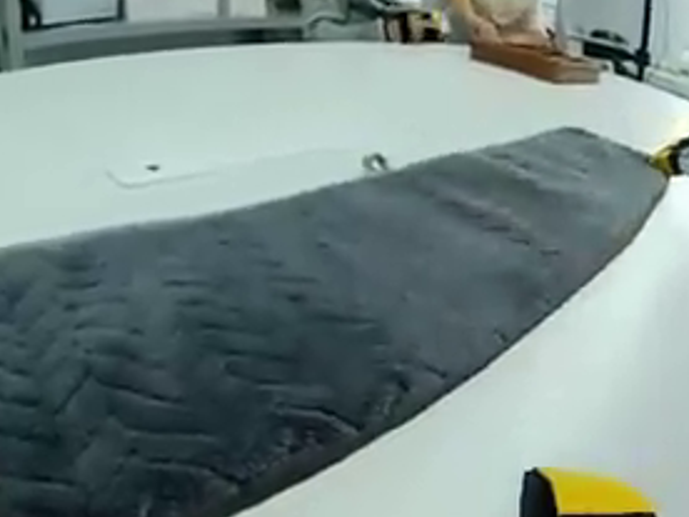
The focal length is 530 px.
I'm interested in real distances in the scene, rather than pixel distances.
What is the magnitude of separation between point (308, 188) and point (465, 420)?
0.228 meters

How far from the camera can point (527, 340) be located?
0.256 metres

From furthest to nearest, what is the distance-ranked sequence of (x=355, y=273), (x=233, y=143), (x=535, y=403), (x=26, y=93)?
(x=26, y=93), (x=233, y=143), (x=355, y=273), (x=535, y=403)

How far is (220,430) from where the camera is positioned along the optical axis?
167mm

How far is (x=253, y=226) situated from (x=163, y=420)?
0.153m

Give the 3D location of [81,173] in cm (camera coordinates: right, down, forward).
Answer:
(-20.2, -6.7, 37.0)

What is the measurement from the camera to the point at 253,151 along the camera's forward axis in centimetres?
44.7

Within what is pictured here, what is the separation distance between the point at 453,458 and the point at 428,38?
4.866 ft

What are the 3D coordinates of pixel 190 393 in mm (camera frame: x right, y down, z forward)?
(-54, 49, 180)

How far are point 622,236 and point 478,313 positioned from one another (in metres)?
0.194

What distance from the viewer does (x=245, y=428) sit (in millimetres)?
171

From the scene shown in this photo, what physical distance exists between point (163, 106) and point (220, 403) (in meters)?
0.469

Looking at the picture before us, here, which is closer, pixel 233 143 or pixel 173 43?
pixel 233 143

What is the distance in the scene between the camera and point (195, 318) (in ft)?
0.715

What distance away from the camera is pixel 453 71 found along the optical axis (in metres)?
1.008

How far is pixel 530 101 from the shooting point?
84.5 centimetres

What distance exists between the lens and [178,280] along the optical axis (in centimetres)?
24.0

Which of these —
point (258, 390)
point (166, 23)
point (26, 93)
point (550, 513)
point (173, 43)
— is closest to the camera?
point (550, 513)

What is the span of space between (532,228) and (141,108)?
430 mm

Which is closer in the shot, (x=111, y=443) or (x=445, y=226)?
(x=111, y=443)

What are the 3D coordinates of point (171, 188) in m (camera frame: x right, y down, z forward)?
(-0.122, -0.050, 0.360)

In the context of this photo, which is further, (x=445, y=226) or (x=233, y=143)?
(x=233, y=143)

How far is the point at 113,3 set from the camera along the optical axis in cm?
194.6
